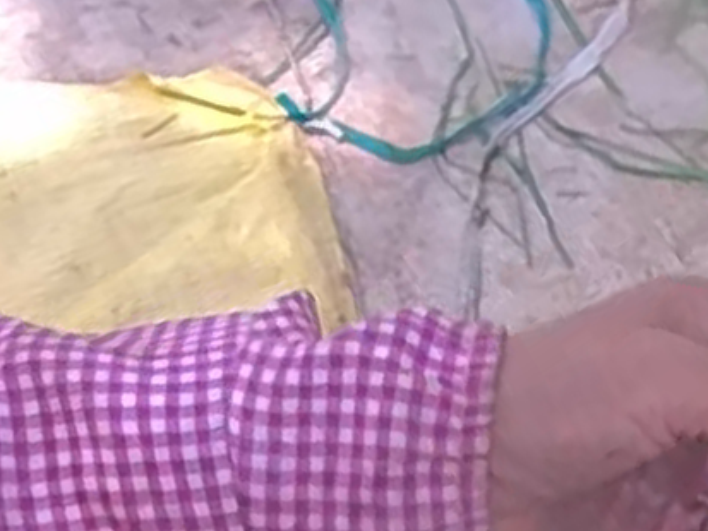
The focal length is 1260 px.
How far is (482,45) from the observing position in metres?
1.195

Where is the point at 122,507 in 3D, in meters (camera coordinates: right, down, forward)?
(-0.051, 0.054, 0.281)

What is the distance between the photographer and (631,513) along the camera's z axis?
0.328 m

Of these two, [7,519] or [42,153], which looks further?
[42,153]

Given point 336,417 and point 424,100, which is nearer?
point 336,417

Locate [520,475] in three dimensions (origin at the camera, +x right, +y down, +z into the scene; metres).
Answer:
(0.036, 0.046, 0.269)

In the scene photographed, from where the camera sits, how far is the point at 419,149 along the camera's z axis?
3.595ft

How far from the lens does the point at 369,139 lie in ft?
3.642

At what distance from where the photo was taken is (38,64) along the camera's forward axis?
3.839 ft

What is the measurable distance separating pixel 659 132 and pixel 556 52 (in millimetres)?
139

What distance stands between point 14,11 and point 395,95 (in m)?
0.389

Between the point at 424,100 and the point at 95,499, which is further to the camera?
the point at 424,100

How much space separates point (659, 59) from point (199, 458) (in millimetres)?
978

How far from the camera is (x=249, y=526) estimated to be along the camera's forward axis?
27.2cm

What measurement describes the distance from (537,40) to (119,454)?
97.5 centimetres

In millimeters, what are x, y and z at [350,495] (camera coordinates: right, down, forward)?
(-1, 49, 266)

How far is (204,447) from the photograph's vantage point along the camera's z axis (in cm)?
27.8

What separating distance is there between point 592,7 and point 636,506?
38.16 inches

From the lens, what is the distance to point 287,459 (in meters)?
0.270

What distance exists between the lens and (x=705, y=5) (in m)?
1.203

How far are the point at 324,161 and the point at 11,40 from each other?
0.332 metres
